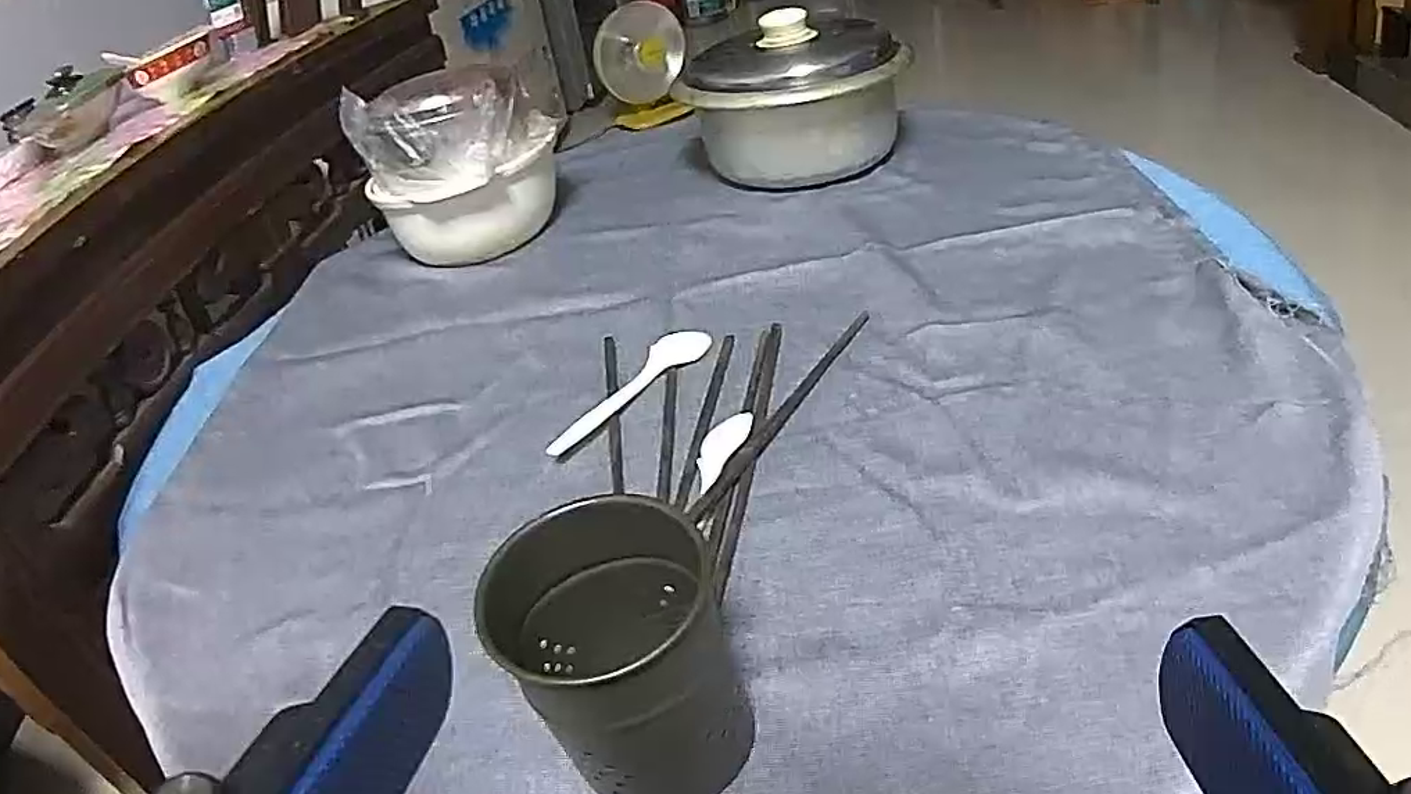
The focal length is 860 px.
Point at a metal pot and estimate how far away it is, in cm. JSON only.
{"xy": [795, 103], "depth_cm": 66.5}
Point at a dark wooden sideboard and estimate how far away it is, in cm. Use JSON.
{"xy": [163, 229], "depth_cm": 56.5}
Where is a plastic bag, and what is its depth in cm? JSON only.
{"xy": [440, 135], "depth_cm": 63.7}
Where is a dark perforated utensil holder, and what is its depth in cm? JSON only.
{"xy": [594, 604], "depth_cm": 30.1}
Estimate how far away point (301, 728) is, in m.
0.077
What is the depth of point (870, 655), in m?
0.342
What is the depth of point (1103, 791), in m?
0.274
